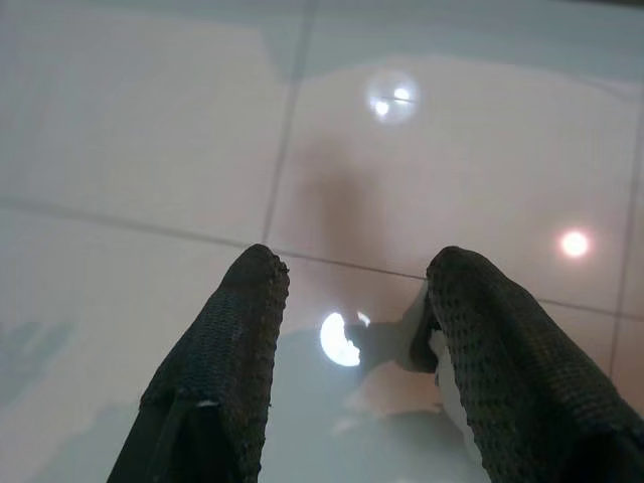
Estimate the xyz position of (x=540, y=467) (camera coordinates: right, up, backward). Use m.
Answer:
(0.032, -0.032, -0.059)

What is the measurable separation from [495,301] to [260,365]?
0.04 metres

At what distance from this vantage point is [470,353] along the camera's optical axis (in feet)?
0.26

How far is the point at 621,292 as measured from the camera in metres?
0.65

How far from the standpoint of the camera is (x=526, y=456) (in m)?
0.06

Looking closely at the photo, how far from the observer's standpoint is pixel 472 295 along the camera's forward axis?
0.08m

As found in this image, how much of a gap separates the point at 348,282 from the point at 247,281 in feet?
1.90

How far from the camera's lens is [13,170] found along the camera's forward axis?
2.845 ft

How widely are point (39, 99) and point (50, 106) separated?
0.03 metres

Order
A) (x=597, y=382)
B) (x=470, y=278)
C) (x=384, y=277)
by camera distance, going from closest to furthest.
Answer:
(x=597, y=382) → (x=470, y=278) → (x=384, y=277)

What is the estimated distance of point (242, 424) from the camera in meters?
0.06

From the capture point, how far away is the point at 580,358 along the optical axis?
0.06 m

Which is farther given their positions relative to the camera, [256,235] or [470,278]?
[256,235]

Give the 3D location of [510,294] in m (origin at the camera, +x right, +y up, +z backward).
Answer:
(0.035, -0.009, -0.075)

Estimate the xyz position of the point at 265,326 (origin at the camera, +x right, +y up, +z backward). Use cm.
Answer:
(-1.1, -1.5, -7.5)

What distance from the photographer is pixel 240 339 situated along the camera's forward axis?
0.07 metres

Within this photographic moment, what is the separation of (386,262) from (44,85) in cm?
84.1

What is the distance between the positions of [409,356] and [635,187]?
507 mm

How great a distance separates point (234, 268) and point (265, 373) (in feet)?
0.08

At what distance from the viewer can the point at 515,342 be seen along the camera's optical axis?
0.07 m

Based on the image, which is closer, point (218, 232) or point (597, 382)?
point (597, 382)

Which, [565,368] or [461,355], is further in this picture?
[461,355]

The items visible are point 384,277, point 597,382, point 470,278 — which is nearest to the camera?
point 597,382
